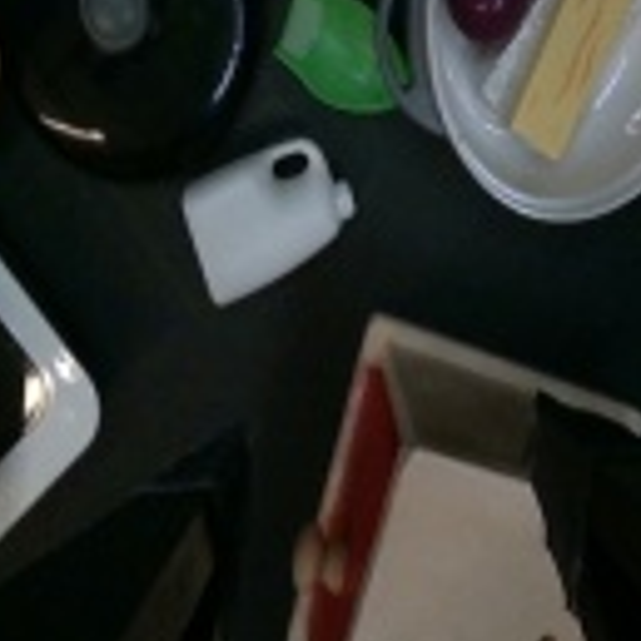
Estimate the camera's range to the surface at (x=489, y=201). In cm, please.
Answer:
34.8 cm
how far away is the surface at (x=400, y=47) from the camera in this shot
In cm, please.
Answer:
30.1 cm
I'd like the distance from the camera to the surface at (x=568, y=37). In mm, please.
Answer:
307 mm
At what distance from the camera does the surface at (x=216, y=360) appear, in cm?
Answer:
35.8 cm
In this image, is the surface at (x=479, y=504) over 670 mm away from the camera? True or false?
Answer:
False
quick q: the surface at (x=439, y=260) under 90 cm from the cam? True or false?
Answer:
True
